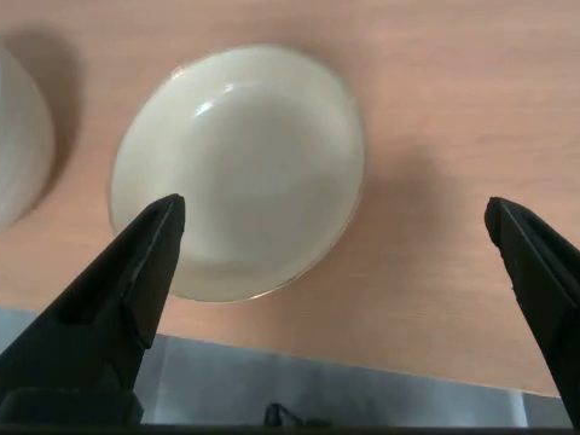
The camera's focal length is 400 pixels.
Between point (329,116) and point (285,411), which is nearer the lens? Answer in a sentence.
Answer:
Of point (329,116) and point (285,411), the one nearer the lens is point (329,116).
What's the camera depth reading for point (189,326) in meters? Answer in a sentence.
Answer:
Point (189,326) lies at roughly 0.212 m from the camera.
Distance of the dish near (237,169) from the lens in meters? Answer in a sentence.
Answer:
The z-distance from the camera to the dish near (237,169) is 0.237 m.
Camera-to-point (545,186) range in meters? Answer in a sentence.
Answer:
From the look of it, point (545,186) is 0.188 m from the camera.
